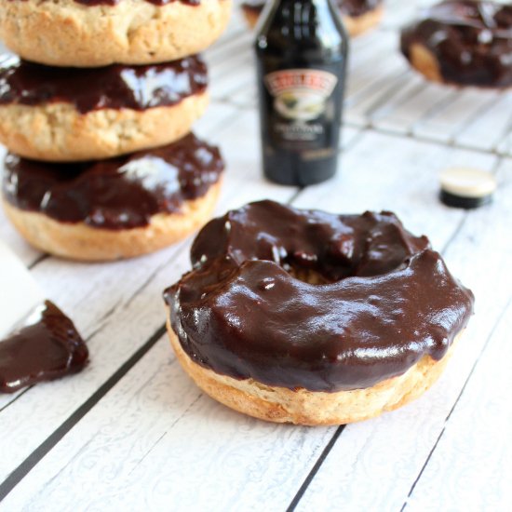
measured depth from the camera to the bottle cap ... 442 mm.
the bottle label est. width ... 29 mm.
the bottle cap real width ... 23 mm.
